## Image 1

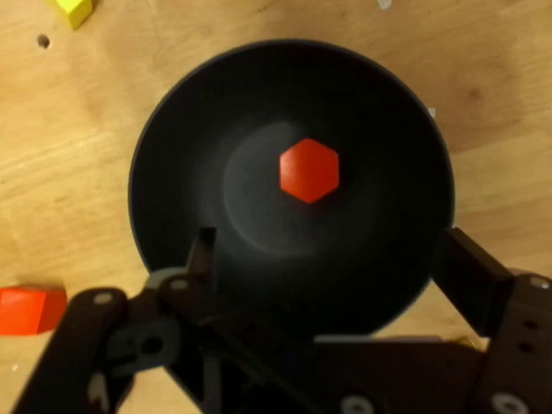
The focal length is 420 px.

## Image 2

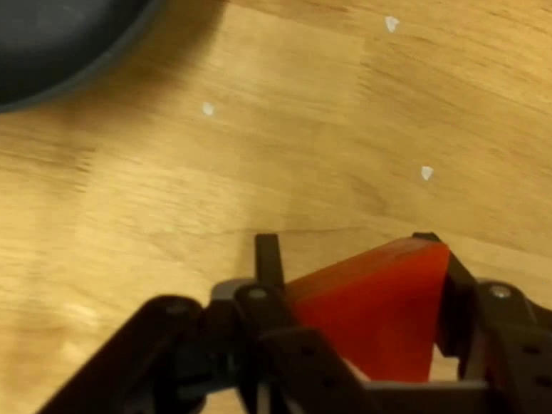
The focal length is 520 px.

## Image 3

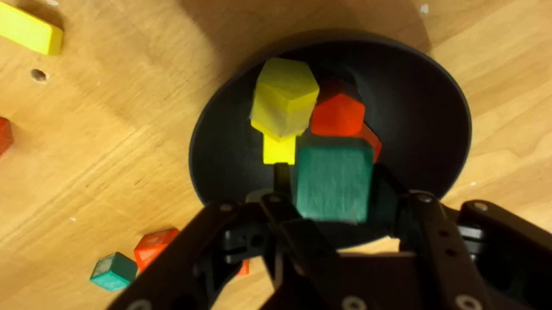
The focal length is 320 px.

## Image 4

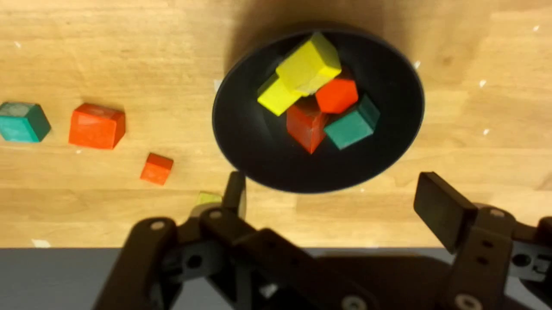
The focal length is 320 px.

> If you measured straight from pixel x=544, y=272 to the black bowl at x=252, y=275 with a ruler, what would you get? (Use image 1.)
~187 mm
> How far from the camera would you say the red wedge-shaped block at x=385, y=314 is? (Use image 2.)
~139 mm
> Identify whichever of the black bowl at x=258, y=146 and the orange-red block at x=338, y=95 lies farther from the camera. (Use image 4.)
The black bowl
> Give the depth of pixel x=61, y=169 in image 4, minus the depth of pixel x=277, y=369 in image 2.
293 mm
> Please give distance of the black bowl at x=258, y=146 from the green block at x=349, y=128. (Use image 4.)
~92 mm
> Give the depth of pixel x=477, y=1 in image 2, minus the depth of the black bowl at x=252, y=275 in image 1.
-42 mm
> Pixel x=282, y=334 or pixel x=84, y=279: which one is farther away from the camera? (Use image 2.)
Pixel x=84, y=279
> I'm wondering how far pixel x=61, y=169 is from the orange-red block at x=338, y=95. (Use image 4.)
~340 mm
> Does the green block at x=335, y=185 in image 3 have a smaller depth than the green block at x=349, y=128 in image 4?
Yes
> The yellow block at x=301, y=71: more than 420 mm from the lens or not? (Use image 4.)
No
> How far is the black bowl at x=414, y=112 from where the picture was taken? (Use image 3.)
~218 mm
